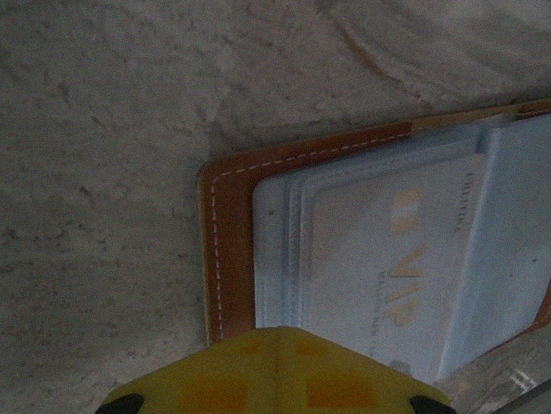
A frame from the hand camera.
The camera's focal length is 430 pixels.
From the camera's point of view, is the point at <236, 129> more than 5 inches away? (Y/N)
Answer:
N.
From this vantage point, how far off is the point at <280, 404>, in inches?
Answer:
2.5
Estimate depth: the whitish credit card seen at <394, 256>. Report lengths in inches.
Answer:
4.5
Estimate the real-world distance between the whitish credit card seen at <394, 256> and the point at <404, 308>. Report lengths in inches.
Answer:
0.8
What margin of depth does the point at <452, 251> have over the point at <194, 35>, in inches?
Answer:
2.0
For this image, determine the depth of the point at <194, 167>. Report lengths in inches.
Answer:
3.4
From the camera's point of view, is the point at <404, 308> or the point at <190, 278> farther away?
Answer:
point at <404, 308>
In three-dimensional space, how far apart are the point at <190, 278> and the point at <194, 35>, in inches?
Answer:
2.0
